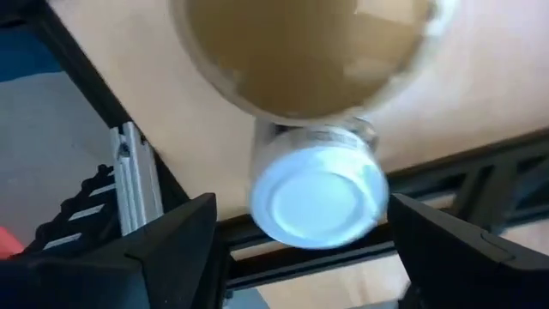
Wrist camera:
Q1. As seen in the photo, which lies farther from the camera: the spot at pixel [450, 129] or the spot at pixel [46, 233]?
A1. The spot at pixel [46, 233]

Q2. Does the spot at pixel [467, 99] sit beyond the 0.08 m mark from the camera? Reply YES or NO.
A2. YES

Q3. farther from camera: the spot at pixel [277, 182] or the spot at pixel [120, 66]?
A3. The spot at pixel [120, 66]

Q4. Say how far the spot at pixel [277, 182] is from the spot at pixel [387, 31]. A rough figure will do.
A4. Roughly 0.05 m

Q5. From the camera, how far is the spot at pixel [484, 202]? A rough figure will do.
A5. Roughly 0.17 m

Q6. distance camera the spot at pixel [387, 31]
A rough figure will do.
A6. Roughly 0.06 m

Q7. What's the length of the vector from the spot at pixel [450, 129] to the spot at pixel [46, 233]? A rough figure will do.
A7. Roughly 0.40 m

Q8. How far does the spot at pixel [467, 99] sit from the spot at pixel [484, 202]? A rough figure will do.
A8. Roughly 0.07 m

